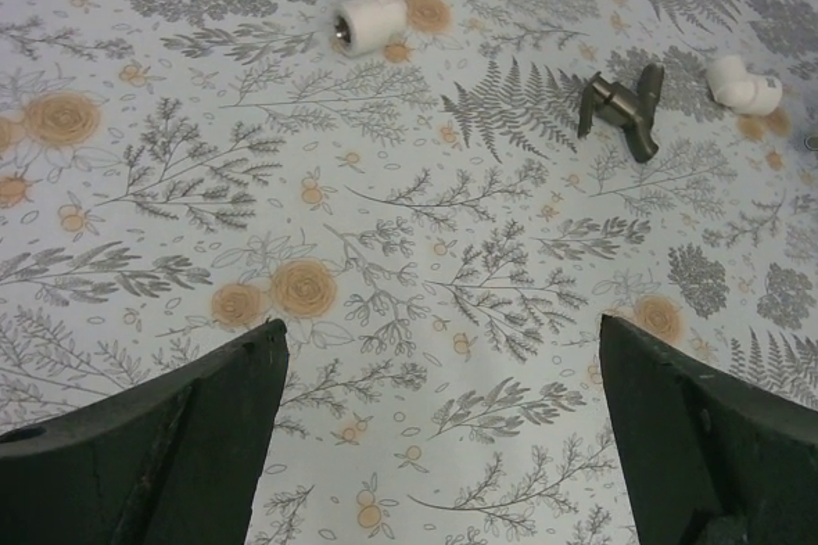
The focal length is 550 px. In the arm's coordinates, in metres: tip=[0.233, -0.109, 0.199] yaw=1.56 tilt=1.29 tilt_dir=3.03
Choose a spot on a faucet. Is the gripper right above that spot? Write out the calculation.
Faucet: pixel (630, 110)
Where the gripper would land: (347, 421)
Gap right in the image: about 0.214 m
Gap up in the image: about 0.256 m
Image right, in the arm's axes = (cos(yaw), sin(yaw)) = (cos(1.56), sin(1.56)) = (0.011, 1.000)
Image up, in the arm's axes = (-sin(yaw), cos(yaw)) = (-1.000, 0.011)
Move = gap right * image right + gap up * image up = 0.214 * (0.011, 1.000) + 0.256 * (-1.000, 0.011) = (-0.254, 0.217) m
New position = tip + move = (0.233, -0.109) + (-0.254, 0.217) = (-0.021, 0.108) m
Length of the move = sqrt((-0.254)^2 + 0.217^2) = 0.334 m
Lined up (within 0.02 m)? 0.334 >= 0.02, so no
